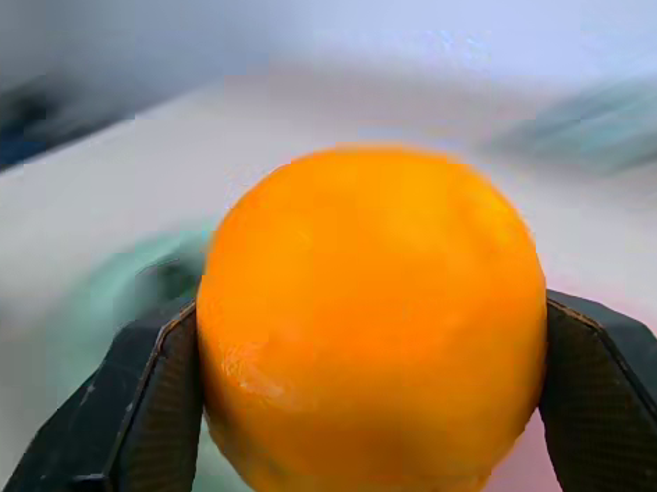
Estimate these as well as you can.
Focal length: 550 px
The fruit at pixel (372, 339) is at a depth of 7.4 centimeters.
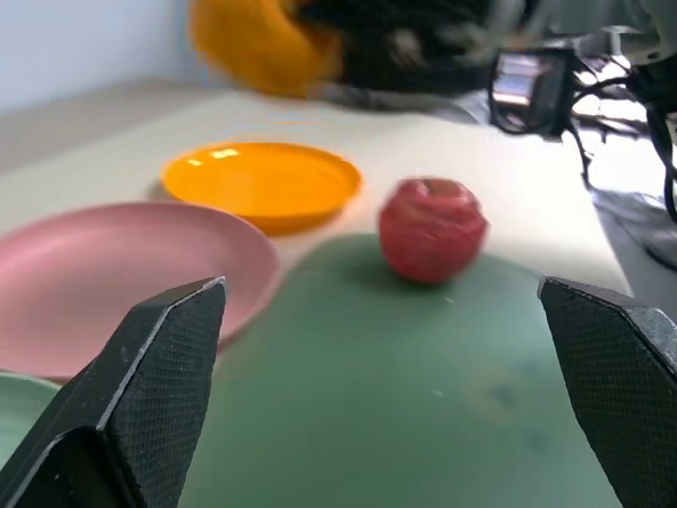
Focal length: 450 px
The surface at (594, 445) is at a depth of 8.0 centimeters.
